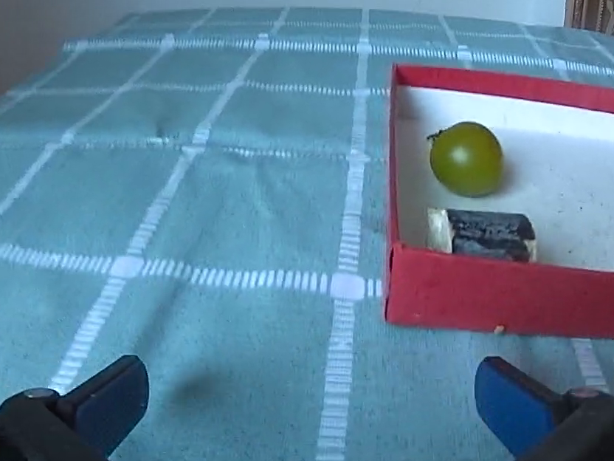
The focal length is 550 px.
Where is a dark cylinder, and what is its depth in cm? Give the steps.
Position in the image: (484, 236)
Edges: (427, 230), (535, 239)
Apparent span = √((535 - 427)² + (239 - 230)²) = 108 px
True span ≈ 3.8 cm
Depth = focal length × true span / apparent span = 550 × 3.8 / 108 = 19.4 cm
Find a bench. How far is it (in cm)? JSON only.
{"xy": [196, 219], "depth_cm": 24.9}
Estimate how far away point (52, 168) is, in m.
0.289
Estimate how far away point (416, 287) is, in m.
0.178
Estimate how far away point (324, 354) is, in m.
0.184
